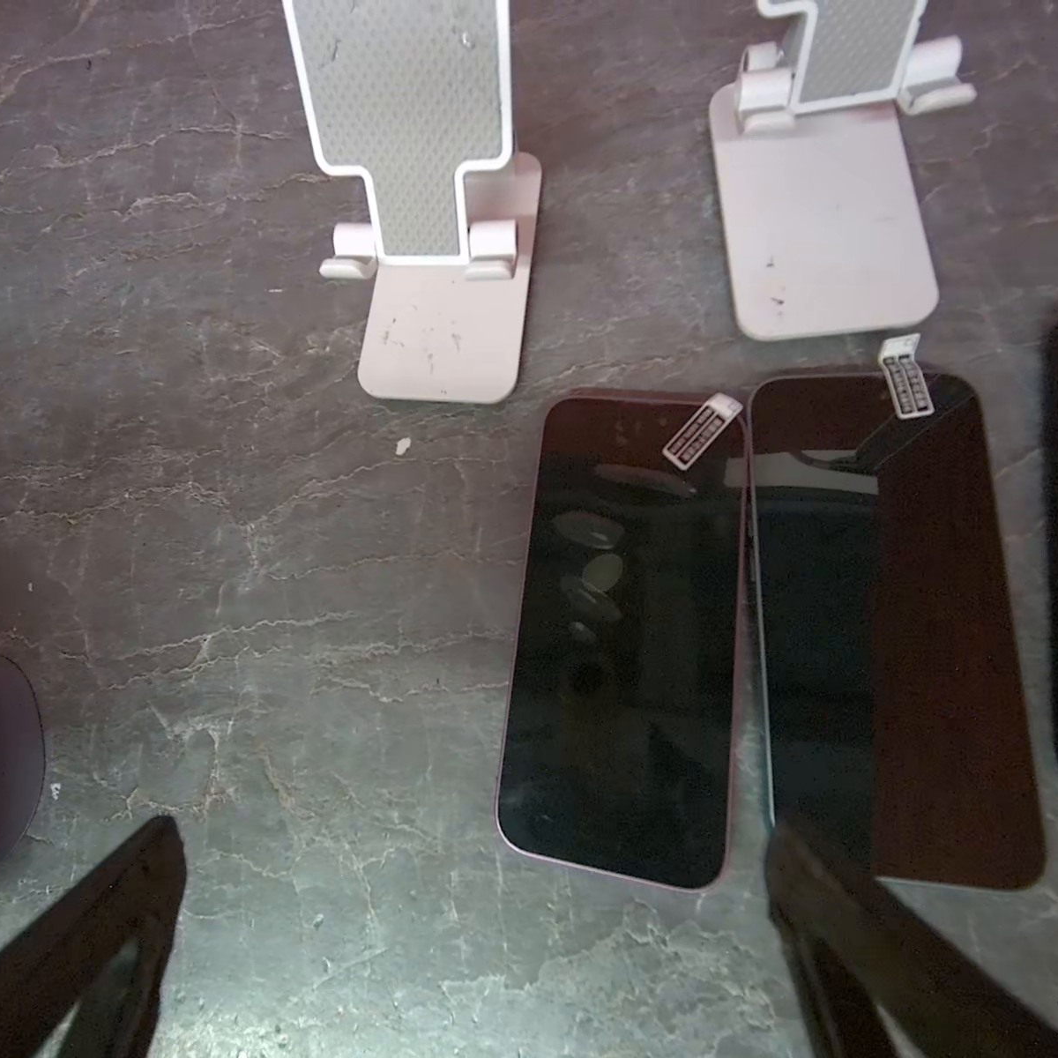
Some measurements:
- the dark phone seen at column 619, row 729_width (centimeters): 7
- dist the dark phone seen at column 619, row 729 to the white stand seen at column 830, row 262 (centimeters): 18
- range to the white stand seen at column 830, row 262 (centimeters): 22
